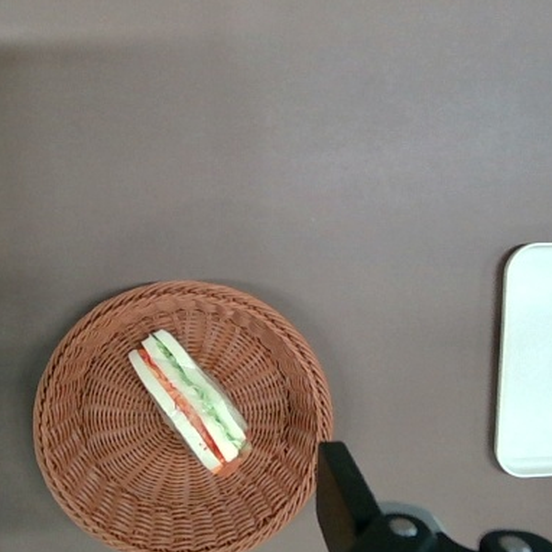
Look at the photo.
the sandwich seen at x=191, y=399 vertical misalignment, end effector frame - down: 12.8cm
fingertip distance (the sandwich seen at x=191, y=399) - 35.3cm
